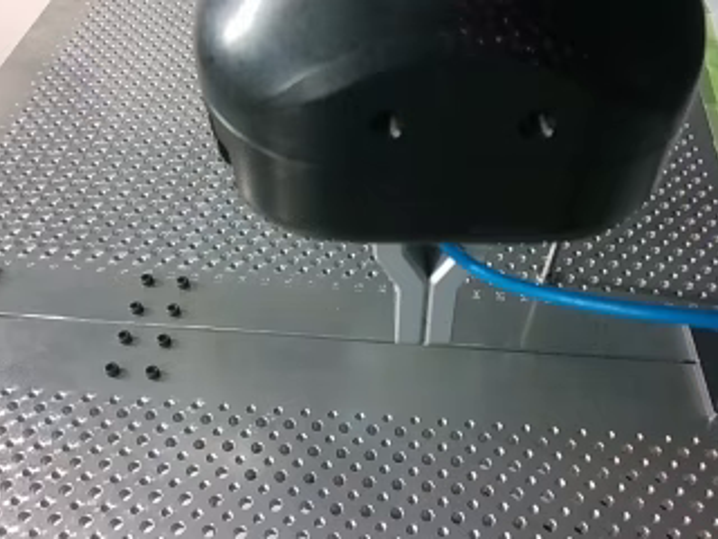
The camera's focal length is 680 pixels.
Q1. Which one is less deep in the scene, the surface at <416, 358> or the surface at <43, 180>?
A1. The surface at <416, 358>.

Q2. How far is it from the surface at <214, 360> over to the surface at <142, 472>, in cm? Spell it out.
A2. Ten centimetres.

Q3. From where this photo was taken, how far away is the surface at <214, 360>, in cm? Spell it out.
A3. Fifty-three centimetres.

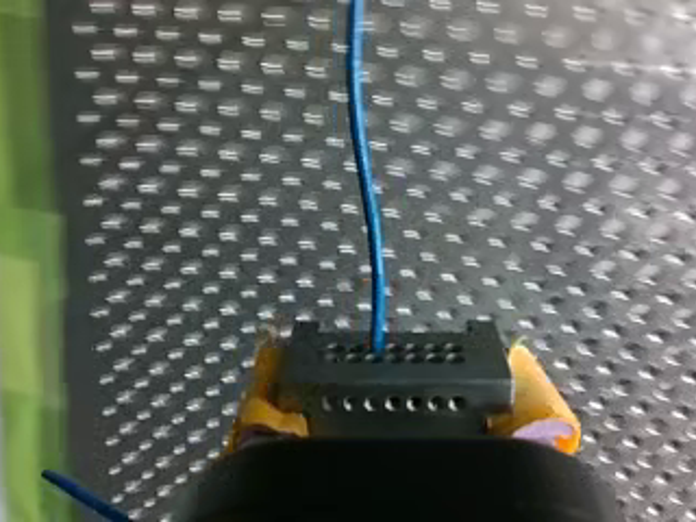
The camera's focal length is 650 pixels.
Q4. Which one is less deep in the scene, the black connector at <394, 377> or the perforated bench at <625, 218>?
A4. The black connector.

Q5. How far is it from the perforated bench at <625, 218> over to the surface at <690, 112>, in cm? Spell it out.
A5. Five centimetres.

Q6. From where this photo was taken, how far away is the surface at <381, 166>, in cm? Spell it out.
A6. Thirty centimetres.

